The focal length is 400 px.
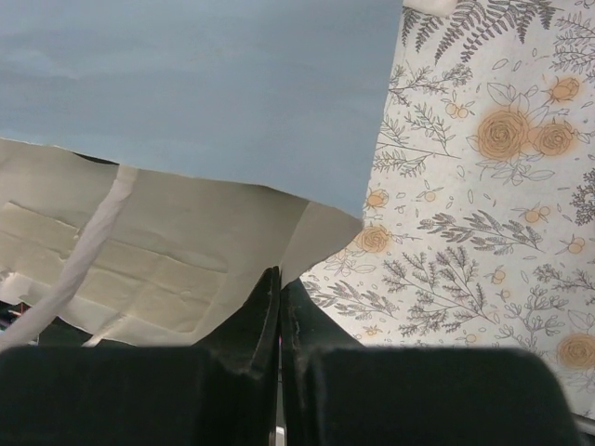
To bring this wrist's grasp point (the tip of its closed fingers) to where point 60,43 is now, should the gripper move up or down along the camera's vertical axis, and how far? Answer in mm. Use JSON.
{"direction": "up", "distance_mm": 90}

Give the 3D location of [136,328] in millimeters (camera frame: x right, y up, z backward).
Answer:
(-82, -53, -200)

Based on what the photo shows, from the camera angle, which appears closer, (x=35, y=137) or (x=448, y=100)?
(x=35, y=137)

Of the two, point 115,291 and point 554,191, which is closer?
point 115,291

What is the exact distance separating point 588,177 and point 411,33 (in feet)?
0.64

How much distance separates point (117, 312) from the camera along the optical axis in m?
0.20

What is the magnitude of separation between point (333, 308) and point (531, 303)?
186 mm

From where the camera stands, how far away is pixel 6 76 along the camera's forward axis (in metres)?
0.14

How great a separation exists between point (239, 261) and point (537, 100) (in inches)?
11.37

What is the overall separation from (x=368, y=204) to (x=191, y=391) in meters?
0.36

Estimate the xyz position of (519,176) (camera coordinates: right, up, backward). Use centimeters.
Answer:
(19.3, 4.1, -35.6)

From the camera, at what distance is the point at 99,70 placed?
14.5 centimetres

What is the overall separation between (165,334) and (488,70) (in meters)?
0.32

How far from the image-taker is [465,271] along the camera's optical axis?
38.4cm

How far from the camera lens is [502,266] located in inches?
14.87

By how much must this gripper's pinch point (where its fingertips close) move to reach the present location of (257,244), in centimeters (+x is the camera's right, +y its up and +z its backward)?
(-1.6, 0.8, -6.8)

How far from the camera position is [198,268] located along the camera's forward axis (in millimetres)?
219

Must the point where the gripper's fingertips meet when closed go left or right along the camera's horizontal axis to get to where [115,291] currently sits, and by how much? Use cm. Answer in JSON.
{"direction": "left", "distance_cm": 9.1}

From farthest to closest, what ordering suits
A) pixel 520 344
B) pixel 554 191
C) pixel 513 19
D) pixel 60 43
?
pixel 520 344 → pixel 554 191 → pixel 513 19 → pixel 60 43

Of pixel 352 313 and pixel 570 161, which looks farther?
pixel 352 313

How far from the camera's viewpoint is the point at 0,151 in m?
0.21

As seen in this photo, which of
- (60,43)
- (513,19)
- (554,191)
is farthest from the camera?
(554,191)

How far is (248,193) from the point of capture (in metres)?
0.22

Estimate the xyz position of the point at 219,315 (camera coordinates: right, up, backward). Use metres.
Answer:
(-0.040, -0.048, -0.205)

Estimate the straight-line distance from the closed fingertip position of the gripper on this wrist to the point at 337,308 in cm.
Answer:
27.6

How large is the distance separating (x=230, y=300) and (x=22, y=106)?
0.412 ft

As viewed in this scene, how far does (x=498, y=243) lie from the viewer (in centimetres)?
37.3
